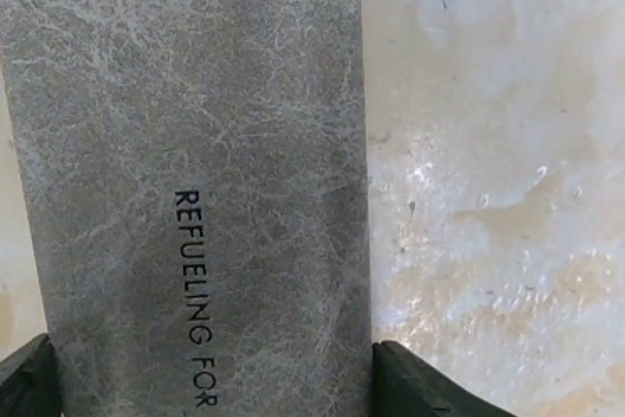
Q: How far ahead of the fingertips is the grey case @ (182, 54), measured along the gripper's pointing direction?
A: I'd say 22 millimeters.
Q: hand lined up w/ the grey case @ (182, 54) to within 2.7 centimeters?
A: no
